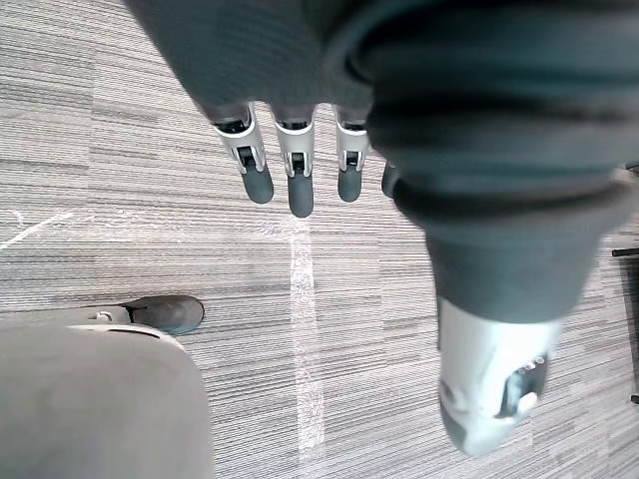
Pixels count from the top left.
How far from the spot at 47,287 is the spot at 222,430?
(a) 715 millimetres
(b) 344 millimetres
(b) 344 millimetres

Give an estimate of the distance between the spot at 116,21 and the spot at 38,385.
(a) 1050 millimetres
(b) 633 millimetres
(b) 633 millimetres

checking depth order, the spot at 47,287 or the spot at 341,215 nearer the camera?
(a) the spot at 47,287
(b) the spot at 341,215
(a) the spot at 47,287

Give me the direct distance from the spot at 341,215 to the spot at 54,260.
(a) 2152 millimetres
(b) 1017 millimetres
(c) 4554 millimetres
(d) 481 millimetres
(d) 481 millimetres

How far does the camera sit from the spot at 54,260?
(a) 217 millimetres
(b) 439 millimetres
(b) 439 millimetres

Who's closer to the camera, the spot at 97,372 or the spot at 116,21?
(a) the spot at 97,372
(b) the spot at 116,21
(a) the spot at 97,372

Guess how far the spot at 38,385 is from the lens.
(a) 107 millimetres
(b) 58 millimetres
(c) 357 millimetres
(d) 195 millimetres
(a) 107 millimetres

Quick one: depth of the spot at 222,430?
(a) 280 millimetres
(b) 503 millimetres
(b) 503 millimetres

